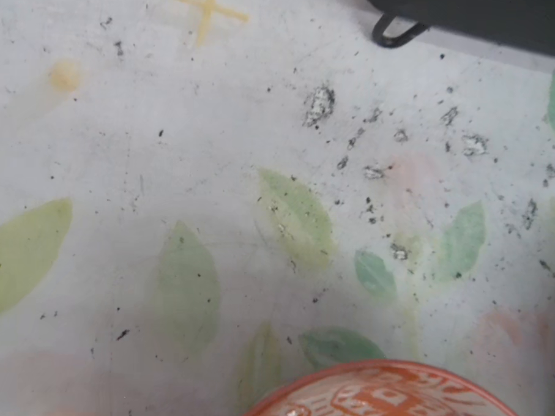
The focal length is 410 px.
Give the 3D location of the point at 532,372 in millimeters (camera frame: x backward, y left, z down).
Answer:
(-182, -105, 65)

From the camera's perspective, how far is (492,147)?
0.191 metres

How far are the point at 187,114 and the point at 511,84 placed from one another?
0.474 feet

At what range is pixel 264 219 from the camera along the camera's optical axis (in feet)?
0.541

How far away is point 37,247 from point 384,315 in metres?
0.137

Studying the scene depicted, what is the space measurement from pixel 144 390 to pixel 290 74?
130 mm

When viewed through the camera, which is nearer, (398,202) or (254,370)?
(254,370)

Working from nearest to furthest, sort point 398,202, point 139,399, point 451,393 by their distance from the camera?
point 451,393 → point 139,399 → point 398,202

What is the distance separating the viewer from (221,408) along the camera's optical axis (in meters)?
0.153

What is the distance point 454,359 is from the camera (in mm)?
176

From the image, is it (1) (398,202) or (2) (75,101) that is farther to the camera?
(1) (398,202)

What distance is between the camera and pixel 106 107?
0.513ft

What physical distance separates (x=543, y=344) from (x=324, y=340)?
9.6 cm

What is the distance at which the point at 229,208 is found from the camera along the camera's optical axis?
162 millimetres

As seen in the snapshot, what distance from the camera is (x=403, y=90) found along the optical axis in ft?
0.606

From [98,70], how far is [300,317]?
0.121 m

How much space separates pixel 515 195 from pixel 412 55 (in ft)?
0.238

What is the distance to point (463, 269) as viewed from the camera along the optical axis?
18.1cm

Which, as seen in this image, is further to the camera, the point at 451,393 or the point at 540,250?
the point at 540,250

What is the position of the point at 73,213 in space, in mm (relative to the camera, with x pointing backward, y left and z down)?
(-149, 78, 2)

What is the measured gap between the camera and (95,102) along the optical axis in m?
0.156

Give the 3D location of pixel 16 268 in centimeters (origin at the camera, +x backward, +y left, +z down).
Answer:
(-14.2, 9.7, 2.1)

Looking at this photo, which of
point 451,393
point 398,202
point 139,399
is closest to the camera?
point 451,393
